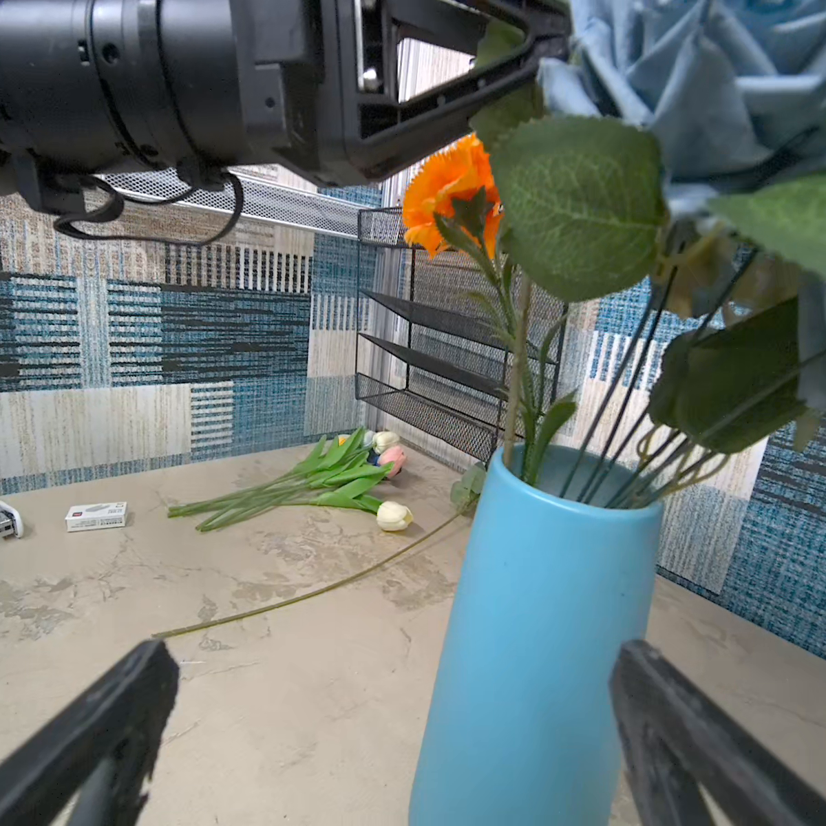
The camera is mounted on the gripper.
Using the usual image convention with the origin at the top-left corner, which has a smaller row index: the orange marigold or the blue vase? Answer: the orange marigold
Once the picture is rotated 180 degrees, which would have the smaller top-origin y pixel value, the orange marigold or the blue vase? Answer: the blue vase
